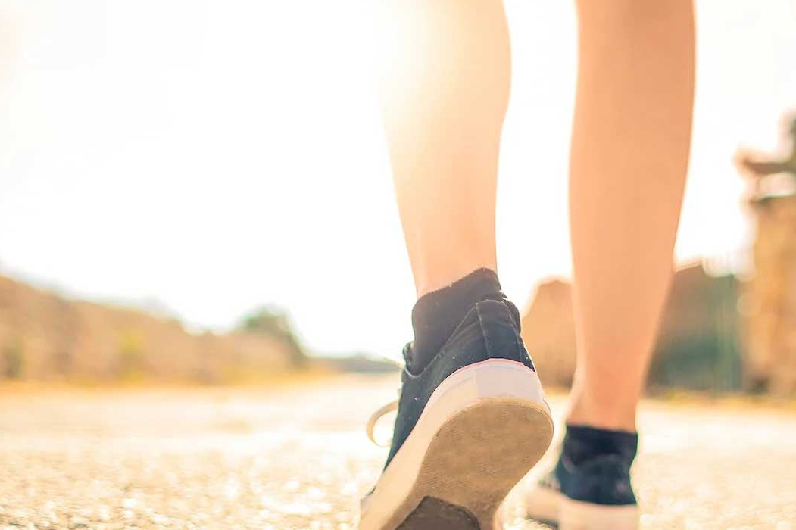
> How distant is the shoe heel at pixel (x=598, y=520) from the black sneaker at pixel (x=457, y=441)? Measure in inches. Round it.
11in.
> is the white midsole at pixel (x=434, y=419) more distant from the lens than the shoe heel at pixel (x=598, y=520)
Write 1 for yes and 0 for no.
0
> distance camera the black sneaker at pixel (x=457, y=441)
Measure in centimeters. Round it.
85cm.
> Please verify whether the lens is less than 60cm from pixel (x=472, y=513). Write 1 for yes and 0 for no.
0
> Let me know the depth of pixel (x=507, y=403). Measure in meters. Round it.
0.83m.
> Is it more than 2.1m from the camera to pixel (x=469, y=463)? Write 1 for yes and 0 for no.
0
